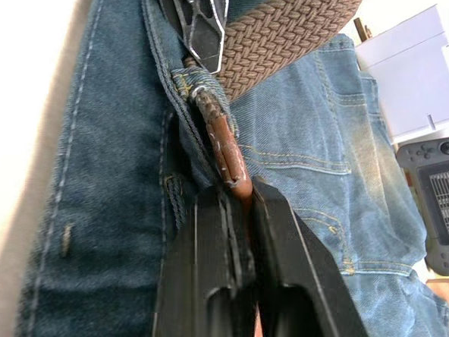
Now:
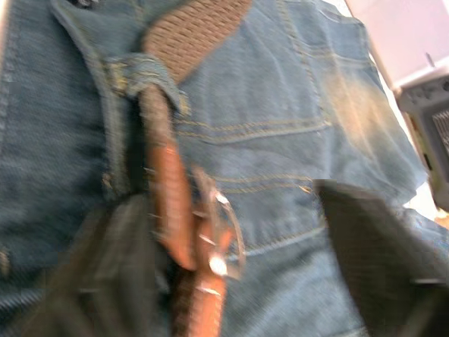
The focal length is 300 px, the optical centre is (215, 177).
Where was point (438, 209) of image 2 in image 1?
[428, 269]
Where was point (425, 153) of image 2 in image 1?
[419, 211]
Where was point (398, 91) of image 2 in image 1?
[397, 146]
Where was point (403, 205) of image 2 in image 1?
[413, 265]
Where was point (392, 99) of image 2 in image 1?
[393, 154]
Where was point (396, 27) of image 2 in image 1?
[404, 88]
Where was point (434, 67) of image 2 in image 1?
[434, 129]
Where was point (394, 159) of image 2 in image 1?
[403, 215]
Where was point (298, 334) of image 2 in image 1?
out of view
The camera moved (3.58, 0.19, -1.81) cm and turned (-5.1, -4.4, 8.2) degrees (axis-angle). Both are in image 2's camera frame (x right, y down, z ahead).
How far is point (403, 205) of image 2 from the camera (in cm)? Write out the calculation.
Same point in image 1: (413, 265)
Lens distortion: small
Without the rotation = (413, 265) rotated by (5.1, 4.4, -8.2) degrees = (453, 209)
Parallax in x = 453 - 403 = 50 px
Pixels from centre = 453 - 215 = 238 px
Depth = (focal length * move right - pixels from centre * move ahead) / parallax = (300 * 3.58 - 238 * (-1.81)) / 50 = (1074 - (-430.78)) / 50 = 1504.78 / 50 = 30.1 cm
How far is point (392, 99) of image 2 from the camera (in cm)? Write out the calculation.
Same point in image 1: (393, 154)
Lens distortion: small
Without the rotation = (393, 154) rotated by (5.1, 4.4, -8.2) degrees = (421, 96)
Parallax in x = 421 - 392 = 29 px
Pixels from centre = 421 - 215 = 206 px
Depth = (focal length * move right - pixels from centre * move ahead) / parallax = (300 * 3.58 - 206 * (-1.81)) / 29 = (1074 - (-372.86)) / 29 = 1446.86 / 29 = 49.9 cm
